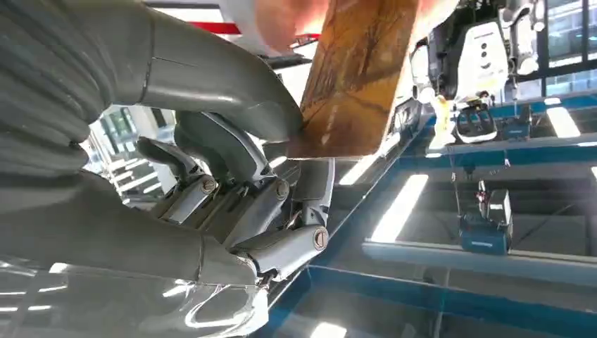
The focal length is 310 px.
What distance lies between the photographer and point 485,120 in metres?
1.831

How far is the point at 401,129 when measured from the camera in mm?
5297

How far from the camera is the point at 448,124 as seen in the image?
1.886 meters
